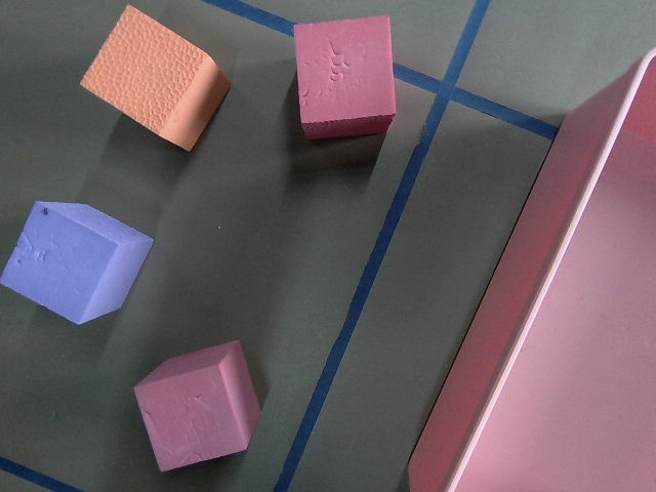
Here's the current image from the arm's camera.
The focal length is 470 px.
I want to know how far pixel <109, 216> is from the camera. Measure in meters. About 0.361 m from the camera.
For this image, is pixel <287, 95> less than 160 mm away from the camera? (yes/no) no
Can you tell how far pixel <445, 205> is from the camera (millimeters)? The depth is 355 mm.
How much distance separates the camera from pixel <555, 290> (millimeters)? The camera is 354 mm from pixel <555, 290>.
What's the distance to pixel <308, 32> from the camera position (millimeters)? Looks like 296 mm.
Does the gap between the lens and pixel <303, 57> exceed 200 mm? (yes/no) yes
